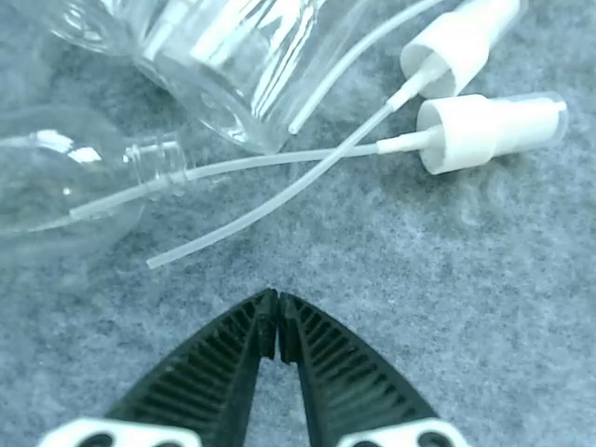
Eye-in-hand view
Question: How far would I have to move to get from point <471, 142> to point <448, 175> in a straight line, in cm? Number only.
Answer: 1.8

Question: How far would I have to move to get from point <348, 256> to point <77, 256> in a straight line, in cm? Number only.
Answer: 8.9

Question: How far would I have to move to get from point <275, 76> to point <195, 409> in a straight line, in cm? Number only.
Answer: 11.0

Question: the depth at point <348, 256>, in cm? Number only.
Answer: 13.8

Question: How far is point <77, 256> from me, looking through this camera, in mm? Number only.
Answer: 138

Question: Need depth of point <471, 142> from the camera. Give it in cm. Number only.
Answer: 12.6

